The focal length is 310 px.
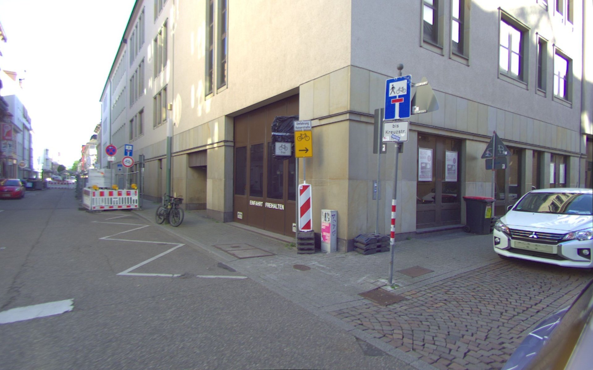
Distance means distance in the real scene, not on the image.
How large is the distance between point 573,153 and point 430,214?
36.1 feet

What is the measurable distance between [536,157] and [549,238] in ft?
28.2

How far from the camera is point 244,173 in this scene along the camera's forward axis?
12.4 meters

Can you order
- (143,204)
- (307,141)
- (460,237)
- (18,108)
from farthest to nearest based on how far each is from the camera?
(18,108) → (143,204) → (460,237) → (307,141)

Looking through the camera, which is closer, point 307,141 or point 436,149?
point 307,141

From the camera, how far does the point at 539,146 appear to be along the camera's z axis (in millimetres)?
12005

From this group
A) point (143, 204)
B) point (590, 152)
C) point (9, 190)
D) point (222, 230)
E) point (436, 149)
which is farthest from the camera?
point (9, 190)

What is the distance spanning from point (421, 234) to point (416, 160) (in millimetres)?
1881

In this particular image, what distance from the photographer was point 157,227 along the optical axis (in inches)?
419

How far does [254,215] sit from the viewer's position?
11022mm

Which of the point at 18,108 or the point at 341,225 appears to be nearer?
the point at 341,225

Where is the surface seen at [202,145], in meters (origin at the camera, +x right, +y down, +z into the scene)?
(-4.11, -1.60, 14.05)

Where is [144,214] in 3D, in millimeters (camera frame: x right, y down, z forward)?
(-6963, 1490, 14424)

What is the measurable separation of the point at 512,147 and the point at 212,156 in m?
11.7

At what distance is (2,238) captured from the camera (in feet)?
27.1

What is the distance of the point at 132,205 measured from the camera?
16.2 meters

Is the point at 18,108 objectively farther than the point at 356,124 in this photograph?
Yes

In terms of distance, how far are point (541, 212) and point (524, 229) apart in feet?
2.11

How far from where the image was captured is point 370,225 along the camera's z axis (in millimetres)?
7074

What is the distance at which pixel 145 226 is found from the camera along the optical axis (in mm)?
10823

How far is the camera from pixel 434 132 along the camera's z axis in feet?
28.2

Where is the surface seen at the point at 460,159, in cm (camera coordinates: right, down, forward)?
(520, -67, 950)

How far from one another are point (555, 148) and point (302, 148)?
1209 centimetres
